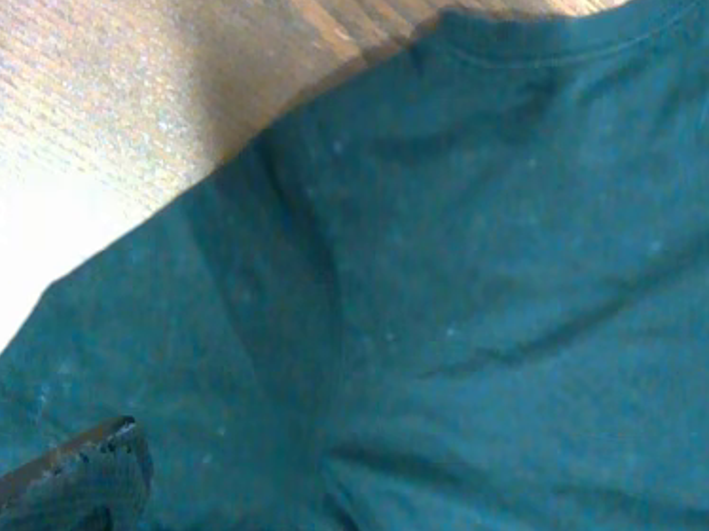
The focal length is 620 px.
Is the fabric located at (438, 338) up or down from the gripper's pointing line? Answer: down
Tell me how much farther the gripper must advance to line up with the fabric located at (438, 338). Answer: around 16.9cm
